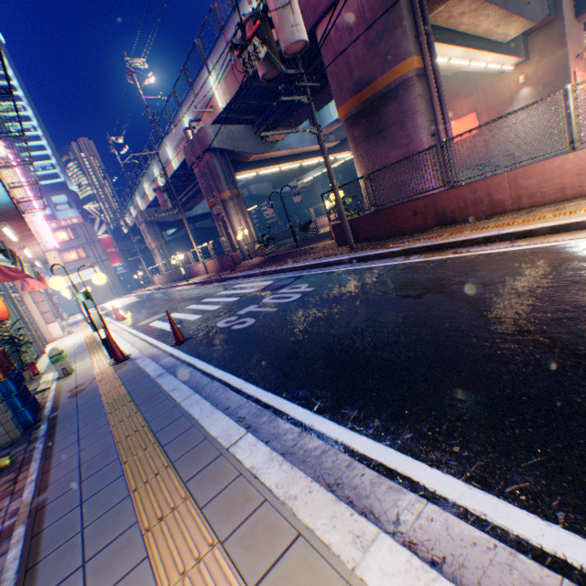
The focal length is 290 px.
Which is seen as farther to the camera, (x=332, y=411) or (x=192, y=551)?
(x=332, y=411)

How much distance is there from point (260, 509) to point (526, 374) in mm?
2285

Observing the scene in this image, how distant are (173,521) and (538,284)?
4.68 m

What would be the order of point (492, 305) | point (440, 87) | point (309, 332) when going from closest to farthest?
point (492, 305)
point (309, 332)
point (440, 87)

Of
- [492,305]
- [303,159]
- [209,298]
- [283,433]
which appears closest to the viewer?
[283,433]

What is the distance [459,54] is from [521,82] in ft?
31.1

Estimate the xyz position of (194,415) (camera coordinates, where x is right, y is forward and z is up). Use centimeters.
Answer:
(-106, 314, -131)

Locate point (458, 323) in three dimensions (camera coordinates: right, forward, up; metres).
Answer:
(2.00, 3.54, -0.37)

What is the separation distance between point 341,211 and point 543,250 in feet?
20.4

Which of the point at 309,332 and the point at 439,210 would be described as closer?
the point at 309,332

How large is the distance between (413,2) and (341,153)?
20415mm

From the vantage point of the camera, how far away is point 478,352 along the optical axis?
288 cm

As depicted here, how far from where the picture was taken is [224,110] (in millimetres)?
17938

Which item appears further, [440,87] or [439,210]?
[440,87]

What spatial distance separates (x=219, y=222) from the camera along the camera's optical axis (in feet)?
71.4

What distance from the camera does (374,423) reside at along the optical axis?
96.3 inches

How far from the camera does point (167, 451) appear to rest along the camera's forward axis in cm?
268

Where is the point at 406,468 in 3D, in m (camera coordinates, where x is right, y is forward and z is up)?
(0.76, 1.97, -1.18)

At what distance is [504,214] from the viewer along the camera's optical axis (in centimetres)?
736

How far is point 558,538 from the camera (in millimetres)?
1368

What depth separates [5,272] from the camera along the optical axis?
313 inches

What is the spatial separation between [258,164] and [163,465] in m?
23.6

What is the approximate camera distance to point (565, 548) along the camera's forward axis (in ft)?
4.36
